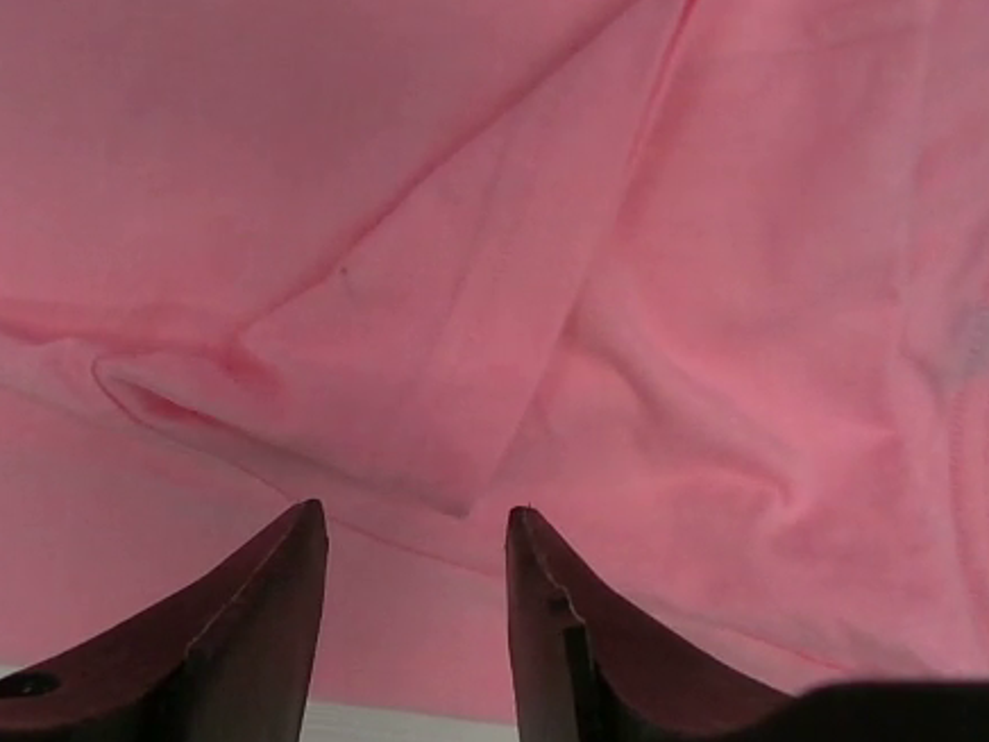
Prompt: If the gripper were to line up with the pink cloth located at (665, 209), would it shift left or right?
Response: Right, I think.

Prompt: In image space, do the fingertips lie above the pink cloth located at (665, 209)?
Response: No.

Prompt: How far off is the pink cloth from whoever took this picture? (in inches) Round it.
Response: Estimated at 7 in.

